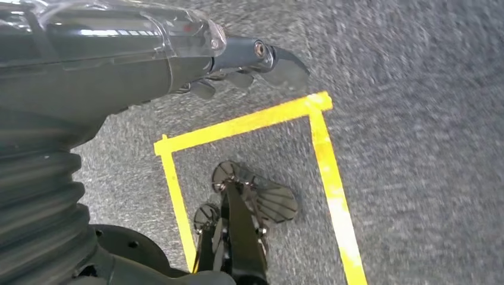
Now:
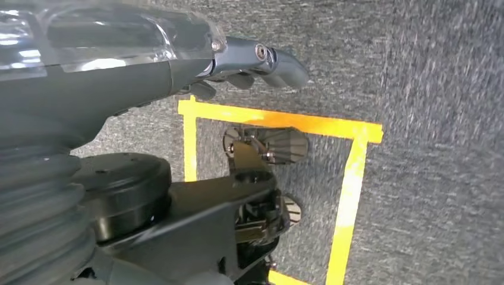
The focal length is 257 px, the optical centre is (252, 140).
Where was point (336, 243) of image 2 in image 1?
out of view
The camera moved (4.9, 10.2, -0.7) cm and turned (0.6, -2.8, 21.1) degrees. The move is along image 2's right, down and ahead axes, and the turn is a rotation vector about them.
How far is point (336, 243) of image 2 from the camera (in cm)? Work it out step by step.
Match in image 1: out of view, so can't triangulate
Depth by eye ≈ 62.5 cm
